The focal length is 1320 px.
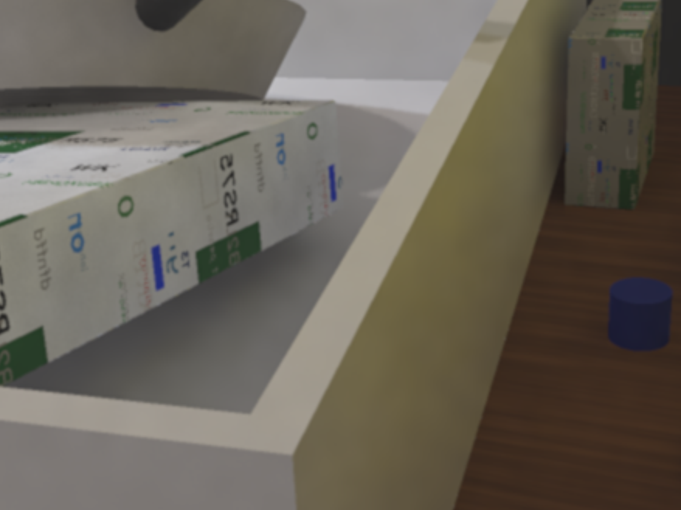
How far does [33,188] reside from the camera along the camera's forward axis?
44.3 centimetres

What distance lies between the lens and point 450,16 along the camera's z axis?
0.803 metres

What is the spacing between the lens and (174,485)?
24.8 centimetres

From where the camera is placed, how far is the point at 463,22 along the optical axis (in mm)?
803

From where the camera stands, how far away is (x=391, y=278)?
1.020ft

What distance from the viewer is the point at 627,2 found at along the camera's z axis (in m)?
0.655

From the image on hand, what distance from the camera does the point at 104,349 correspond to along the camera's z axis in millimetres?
523

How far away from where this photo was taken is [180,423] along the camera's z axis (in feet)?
0.816

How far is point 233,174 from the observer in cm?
51.0
